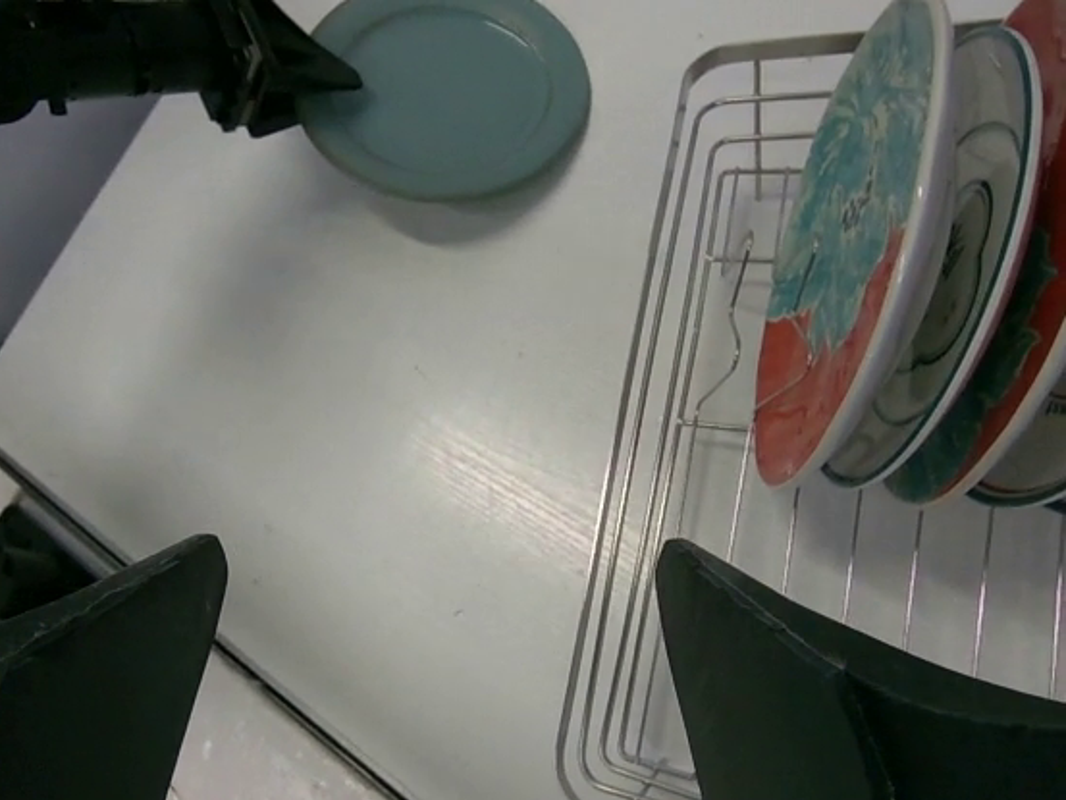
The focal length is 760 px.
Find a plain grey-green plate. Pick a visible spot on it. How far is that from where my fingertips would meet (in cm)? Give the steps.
Where the fingertips would meet: at (436, 554), depth ≈ 14.9 cm
Plain grey-green plate: at (473, 101), depth ≈ 56.8 cm
Forward = object depth - fingertip depth = 56.8 - 14.9 = 41.9 cm
Right of the fingertips ≈ 1.1 cm
Down from the fingertips ≈ -28.8 cm
Straight-line distance = sqrt(forward^2 + right^2 + down^2) = sqrt(41.9^2 + 1.1^2 + (-28.8)^2) = 50.9 cm
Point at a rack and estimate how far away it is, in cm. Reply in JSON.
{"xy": [957, 583], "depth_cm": 38.8}
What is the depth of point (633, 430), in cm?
46.6
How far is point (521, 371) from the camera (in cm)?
51.7
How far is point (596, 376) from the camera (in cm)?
49.7
